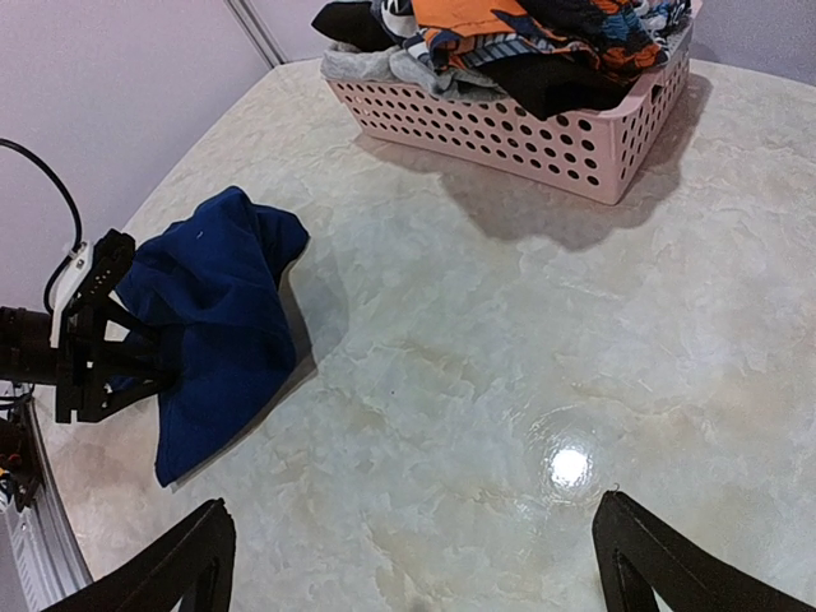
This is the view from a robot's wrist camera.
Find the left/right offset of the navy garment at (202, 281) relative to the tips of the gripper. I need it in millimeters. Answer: 137 to the left
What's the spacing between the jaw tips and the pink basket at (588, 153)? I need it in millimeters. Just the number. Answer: 231
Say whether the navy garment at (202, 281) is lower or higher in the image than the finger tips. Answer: higher
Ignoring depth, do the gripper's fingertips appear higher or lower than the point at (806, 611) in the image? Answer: higher
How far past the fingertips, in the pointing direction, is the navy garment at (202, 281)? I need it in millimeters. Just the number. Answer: 184
